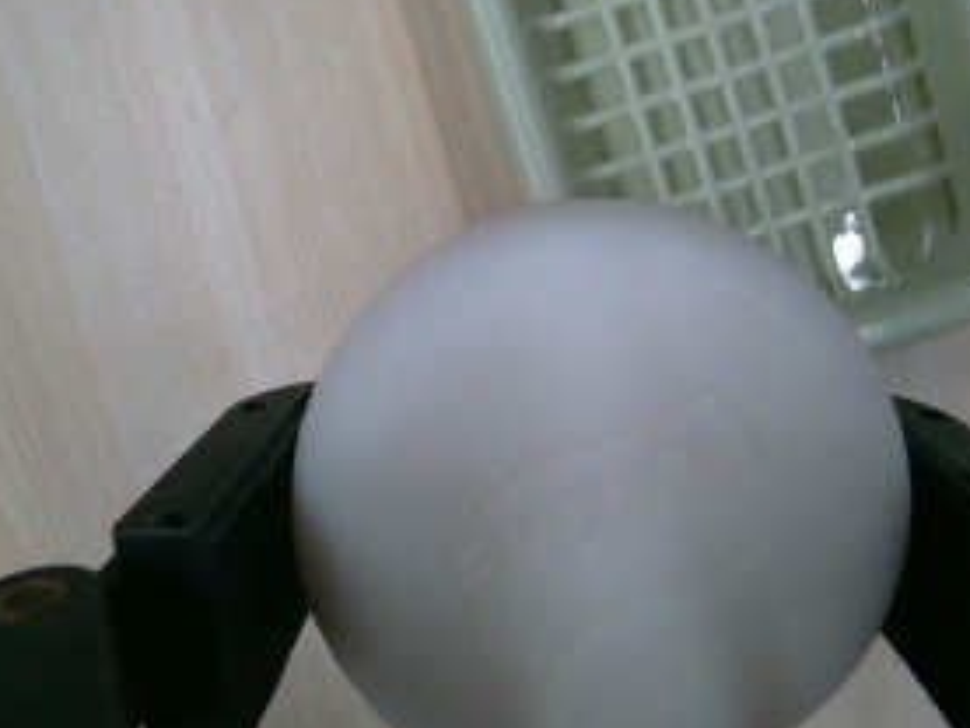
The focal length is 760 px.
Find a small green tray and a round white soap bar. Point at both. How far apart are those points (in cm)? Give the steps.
Small green tray: pixel (786, 92), depth ≈ 14.5 cm
Round white soap bar: pixel (600, 491), depth ≈ 6.6 cm
Gap across the image ≈ 7.9 cm
Depth gap = 14.5 - 6.6 = 7.9 cm
Distance = √(gap across the image² + depth gap²) = √(7.9² + 7.9²) = 11.2 cm
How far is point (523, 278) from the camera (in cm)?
6.8
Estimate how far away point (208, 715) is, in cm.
6.7
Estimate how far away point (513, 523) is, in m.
0.067
